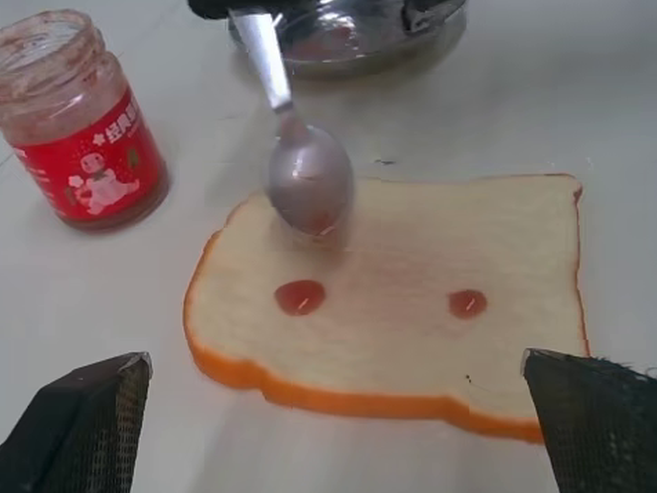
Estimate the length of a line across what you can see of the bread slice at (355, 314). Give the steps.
True size ≈ 13.4 cm
Opposite edges: (183, 320), (581, 308)
Size in pixels = sqrt((581 - 183)^2 + (320 - 308)^2) = 398 px
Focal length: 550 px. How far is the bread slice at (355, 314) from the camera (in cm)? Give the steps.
Distance from the camera = focal length * true size / size in pixels = 550 * 13.4 / 398 = 18.5 cm
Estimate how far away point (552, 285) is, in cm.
18.2
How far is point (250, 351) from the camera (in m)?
0.185
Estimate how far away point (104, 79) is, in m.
0.217
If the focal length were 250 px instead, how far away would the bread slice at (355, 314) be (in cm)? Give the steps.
Distance from the camera = focal length * true size / size in pixels = 250 * 13.4 / 398 = 8.4 cm
